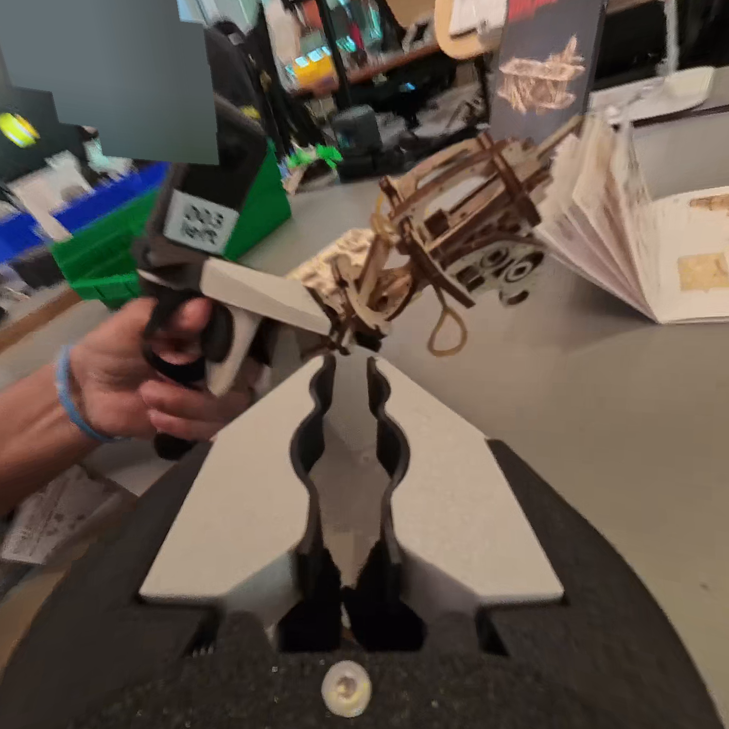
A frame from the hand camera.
Question: Estimate the camera's range to the surface at (524, 513). Report lengths in millimeters. Digits only.
Answer: 76

Question: Does the surface at (231, 301) or the surface at (559, 381) sit farther from the camera?
Answer: surface at (559, 381)

Question: Which is further off, the surface at (317, 58) or the surface at (655, 566)?
Answer: surface at (317, 58)

Question: Is the surface at (169, 228) nearer to the camera than the surface at (473, 489), or the other way round?
Answer: surface at (473, 489)

Question: Not the pixel distance, the real one: how far is the surface at (169, 228) from the surface at (473, 489)? Report lengths in millimeters. Digits only.
Answer: 248

Question: If you measured straight from the surface at (524, 513) to the surface at (231, 301) with a ruler, what would you get? Report lengths in millimeters. Digits only.
Answer: 137

